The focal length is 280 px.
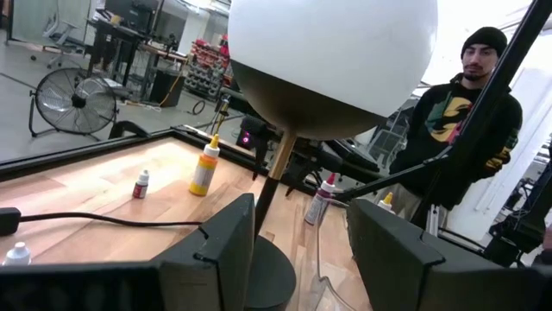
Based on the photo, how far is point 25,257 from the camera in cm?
25.9

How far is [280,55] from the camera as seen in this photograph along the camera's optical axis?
251mm

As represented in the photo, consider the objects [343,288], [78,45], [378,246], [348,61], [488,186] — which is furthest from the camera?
[78,45]

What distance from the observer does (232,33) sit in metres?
0.284

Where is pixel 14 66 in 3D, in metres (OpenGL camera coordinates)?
(-2.981, 1.034, -3.122)

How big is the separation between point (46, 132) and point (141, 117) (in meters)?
1.121

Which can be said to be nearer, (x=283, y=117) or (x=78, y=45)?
(x=283, y=117)

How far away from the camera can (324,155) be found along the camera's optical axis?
1.613ft

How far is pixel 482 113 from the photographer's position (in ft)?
1.910

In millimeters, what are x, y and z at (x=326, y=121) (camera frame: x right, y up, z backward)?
(46, 35, -269)

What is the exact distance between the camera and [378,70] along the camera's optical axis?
0.249 meters

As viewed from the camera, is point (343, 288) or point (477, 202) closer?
point (343, 288)

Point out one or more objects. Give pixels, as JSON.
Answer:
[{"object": "person", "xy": [436, 114]}]

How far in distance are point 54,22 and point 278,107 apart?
513.9 cm

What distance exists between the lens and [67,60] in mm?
3759

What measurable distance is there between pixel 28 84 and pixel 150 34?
150.0cm

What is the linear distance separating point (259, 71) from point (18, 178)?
42.4 cm

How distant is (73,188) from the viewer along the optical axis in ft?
1.453
